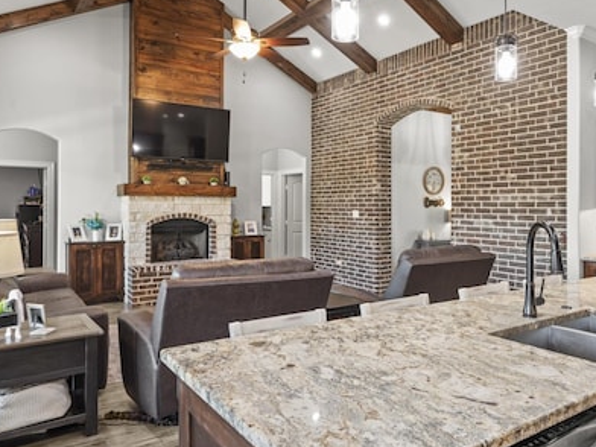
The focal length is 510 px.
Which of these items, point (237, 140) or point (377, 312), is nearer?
point (377, 312)

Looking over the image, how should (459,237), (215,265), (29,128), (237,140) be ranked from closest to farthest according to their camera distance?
(215,265)
(459,237)
(29,128)
(237,140)

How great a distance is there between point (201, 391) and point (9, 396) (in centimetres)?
222

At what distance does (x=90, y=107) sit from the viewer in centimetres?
735

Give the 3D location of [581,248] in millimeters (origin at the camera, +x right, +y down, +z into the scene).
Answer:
(2560, 226, 4327)

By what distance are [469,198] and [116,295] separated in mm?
4894

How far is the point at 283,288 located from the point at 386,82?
4.57 meters

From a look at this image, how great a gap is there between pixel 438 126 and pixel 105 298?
5.66 meters

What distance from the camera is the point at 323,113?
27.6 ft

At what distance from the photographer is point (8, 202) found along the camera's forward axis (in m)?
10.3

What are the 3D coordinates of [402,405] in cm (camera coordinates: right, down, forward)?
(23, 40, 111)

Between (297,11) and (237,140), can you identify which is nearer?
(297,11)

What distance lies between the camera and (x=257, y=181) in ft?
27.8

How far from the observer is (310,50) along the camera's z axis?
7751mm

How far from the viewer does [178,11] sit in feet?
23.9

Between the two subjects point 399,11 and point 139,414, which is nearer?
point 139,414

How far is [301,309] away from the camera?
3330 millimetres

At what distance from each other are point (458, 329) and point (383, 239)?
544 centimetres

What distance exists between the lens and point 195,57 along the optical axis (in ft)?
24.4

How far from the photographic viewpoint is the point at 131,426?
3.14 m

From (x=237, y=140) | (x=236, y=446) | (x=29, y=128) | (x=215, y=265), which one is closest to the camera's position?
(x=236, y=446)

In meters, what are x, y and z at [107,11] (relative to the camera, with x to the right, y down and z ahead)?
(-2.64, -2.98, 7.42)

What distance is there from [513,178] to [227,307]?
11.3 ft
